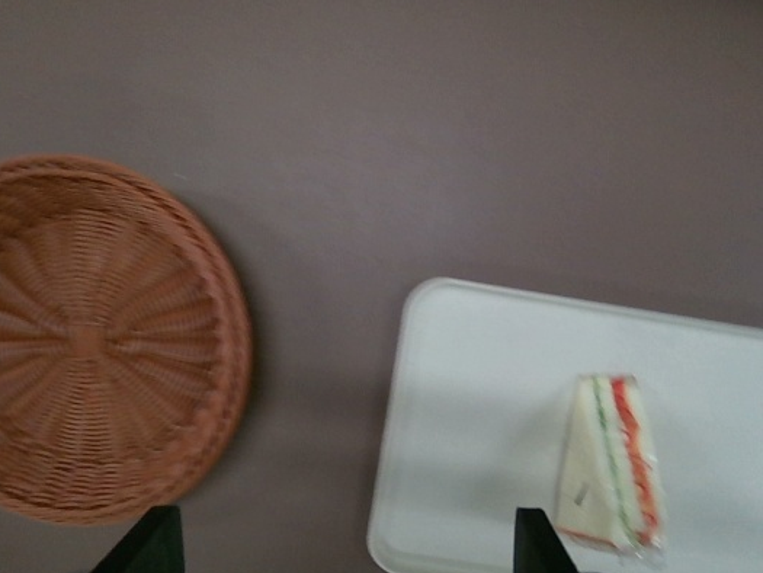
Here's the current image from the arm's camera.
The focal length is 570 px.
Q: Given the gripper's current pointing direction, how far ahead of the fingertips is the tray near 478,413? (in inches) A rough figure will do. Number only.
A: 13
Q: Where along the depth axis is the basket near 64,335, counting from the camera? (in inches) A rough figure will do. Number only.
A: 19
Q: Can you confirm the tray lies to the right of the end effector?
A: Yes
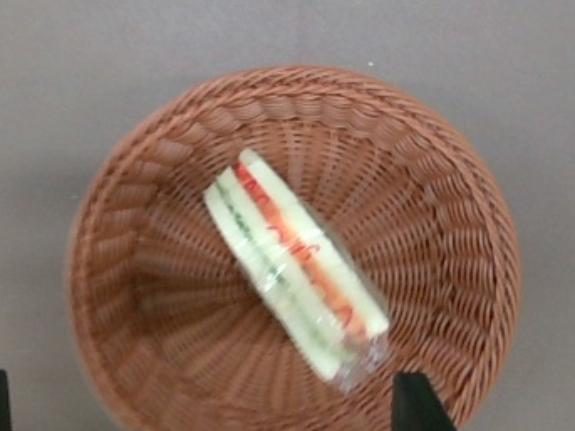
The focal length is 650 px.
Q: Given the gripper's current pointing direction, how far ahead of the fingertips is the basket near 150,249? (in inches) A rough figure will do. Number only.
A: 12
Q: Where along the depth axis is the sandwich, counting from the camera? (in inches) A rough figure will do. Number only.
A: 15
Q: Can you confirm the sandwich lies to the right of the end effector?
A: Yes
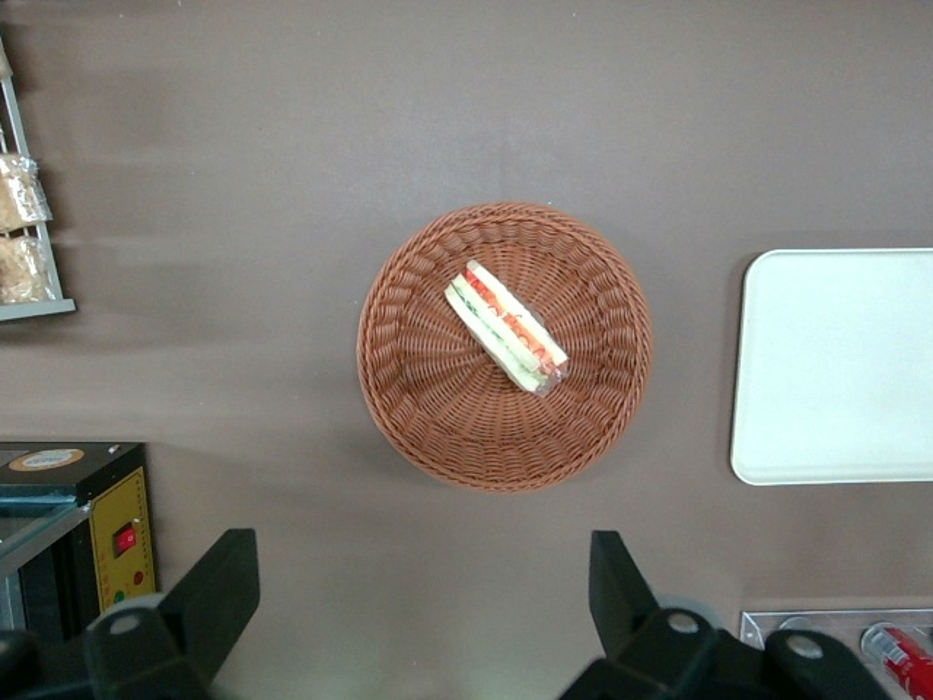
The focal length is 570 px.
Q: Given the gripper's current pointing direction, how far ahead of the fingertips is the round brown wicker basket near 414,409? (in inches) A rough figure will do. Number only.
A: 17
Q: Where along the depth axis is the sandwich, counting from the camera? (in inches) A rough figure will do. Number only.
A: 20
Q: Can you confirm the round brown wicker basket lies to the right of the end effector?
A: No
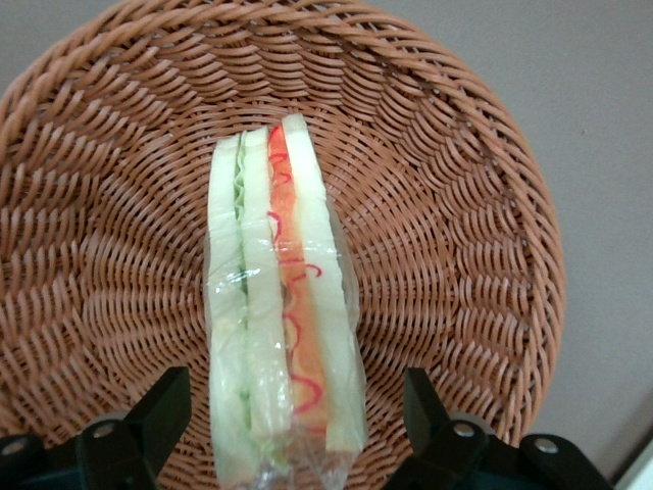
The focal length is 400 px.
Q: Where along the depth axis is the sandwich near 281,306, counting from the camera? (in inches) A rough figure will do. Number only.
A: 5
